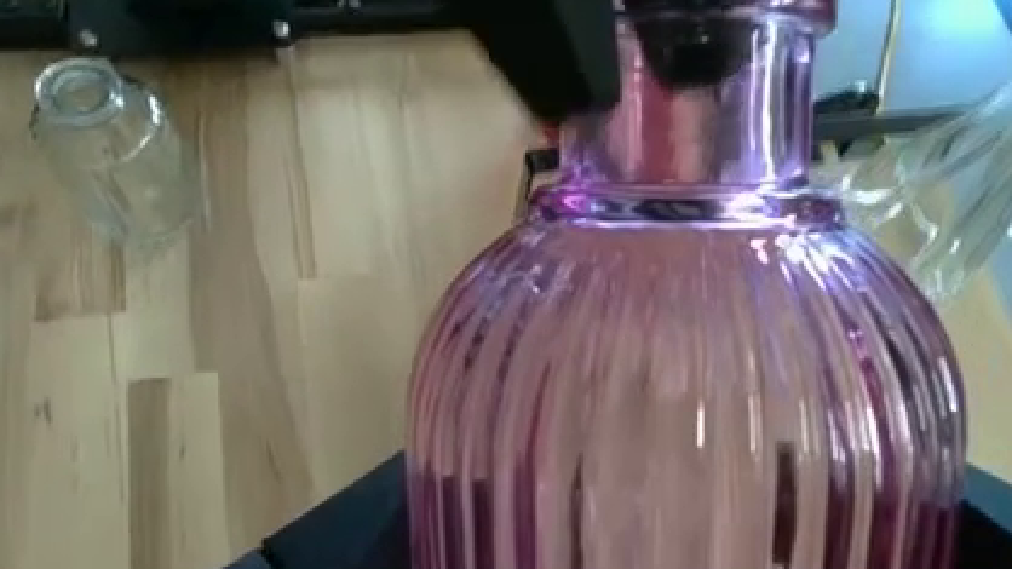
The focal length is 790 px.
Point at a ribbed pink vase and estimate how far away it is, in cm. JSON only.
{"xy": [688, 405], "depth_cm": 6.5}
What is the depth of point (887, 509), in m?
0.068
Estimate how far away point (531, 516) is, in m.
0.067
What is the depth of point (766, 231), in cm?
7.2
